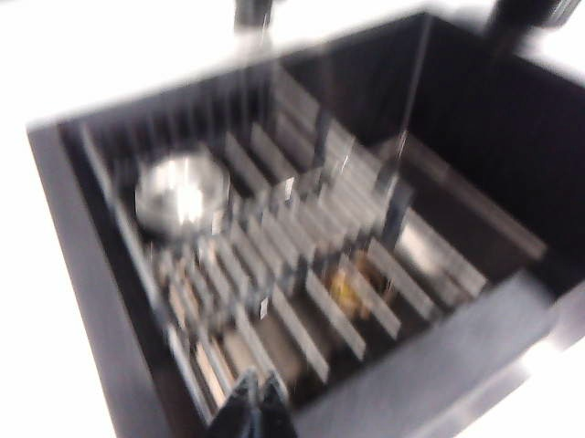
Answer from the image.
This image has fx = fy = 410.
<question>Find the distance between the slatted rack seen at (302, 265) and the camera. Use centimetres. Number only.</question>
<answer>35.0</answer>
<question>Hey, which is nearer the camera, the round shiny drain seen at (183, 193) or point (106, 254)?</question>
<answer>point (106, 254)</answer>
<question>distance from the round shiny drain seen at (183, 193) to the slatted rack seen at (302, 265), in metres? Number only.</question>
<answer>0.131</answer>
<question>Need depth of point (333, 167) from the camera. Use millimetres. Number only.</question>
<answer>394</answer>
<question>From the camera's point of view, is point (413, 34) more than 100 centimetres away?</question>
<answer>No</answer>
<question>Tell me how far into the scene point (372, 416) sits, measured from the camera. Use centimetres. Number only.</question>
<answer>21.0</answer>
